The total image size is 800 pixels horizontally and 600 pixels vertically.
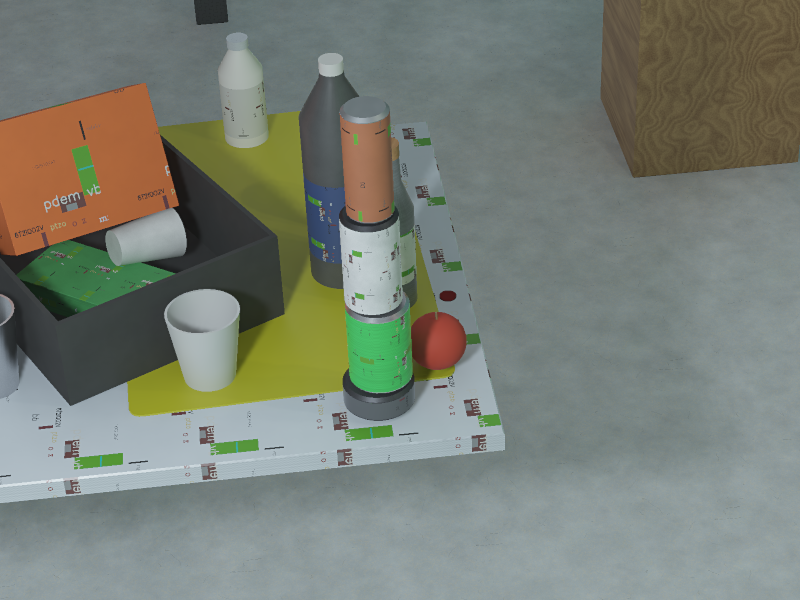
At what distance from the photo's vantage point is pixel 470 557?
9.583 feet

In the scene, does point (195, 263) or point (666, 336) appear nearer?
point (195, 263)

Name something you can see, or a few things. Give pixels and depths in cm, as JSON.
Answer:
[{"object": "box", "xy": [80, 169], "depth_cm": 225.5}]

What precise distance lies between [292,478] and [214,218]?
84.9 centimetres

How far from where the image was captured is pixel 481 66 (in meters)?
4.21

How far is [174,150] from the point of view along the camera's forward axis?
2383 mm

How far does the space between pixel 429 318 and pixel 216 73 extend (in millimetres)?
2187

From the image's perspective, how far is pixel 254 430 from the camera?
2111 millimetres

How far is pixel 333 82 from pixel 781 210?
5.698 ft

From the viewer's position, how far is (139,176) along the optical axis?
2.29 m

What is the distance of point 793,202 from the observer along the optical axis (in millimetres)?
3706

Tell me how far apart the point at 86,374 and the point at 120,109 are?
355mm

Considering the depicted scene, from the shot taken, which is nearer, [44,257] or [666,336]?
[44,257]

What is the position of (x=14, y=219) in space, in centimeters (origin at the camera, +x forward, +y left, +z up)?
(221.4, 47.2, 9.9)

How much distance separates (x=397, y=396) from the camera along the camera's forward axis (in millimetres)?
2096

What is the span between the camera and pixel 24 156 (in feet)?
7.28

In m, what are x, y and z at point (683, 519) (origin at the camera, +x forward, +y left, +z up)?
(2.973, -0.466, -0.361)

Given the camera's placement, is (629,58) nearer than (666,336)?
No
